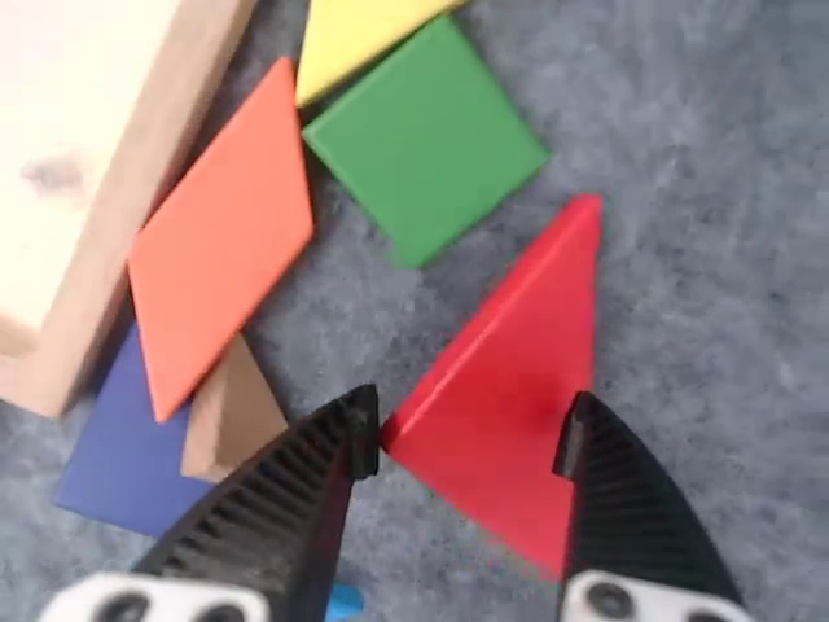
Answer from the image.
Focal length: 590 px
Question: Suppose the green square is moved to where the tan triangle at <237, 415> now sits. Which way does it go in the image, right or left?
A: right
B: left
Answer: B

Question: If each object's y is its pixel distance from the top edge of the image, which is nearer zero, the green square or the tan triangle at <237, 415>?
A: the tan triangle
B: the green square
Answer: B

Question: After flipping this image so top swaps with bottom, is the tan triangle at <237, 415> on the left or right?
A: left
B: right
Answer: A

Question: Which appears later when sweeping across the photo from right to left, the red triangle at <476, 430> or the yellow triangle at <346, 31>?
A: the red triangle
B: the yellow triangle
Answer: B

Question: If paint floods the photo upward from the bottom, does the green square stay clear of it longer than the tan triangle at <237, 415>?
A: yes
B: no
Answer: A

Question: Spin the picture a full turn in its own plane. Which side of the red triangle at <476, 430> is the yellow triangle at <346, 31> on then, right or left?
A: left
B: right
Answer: A

